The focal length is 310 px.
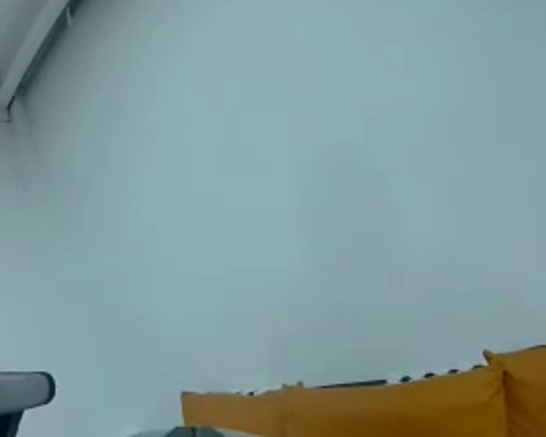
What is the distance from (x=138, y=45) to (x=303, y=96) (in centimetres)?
82.3

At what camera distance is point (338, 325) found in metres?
0.906

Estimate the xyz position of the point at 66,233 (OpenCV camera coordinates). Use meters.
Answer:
(-1.130, 0.052, 1.459)

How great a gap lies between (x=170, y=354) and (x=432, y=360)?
98.2cm

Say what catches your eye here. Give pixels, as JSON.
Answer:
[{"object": "cushions", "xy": [499, 415]}]

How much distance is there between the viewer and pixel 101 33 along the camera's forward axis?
4.359 ft

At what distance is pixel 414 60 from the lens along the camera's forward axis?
0.810 metres

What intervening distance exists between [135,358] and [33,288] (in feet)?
2.559

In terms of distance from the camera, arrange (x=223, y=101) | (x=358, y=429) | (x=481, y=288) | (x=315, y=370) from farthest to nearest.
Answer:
(x=223, y=101) → (x=315, y=370) → (x=481, y=288) → (x=358, y=429)

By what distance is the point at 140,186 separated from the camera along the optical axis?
1224 mm

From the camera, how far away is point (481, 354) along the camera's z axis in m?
0.742

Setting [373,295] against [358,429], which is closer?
[358,429]

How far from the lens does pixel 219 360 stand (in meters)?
1.073

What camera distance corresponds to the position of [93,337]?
4.564ft

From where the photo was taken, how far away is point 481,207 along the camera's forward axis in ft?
2.479

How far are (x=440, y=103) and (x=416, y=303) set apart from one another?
52.6cm

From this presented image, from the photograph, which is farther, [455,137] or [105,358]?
[105,358]

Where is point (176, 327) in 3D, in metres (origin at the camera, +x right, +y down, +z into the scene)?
(-0.383, 0.444, 1.155)
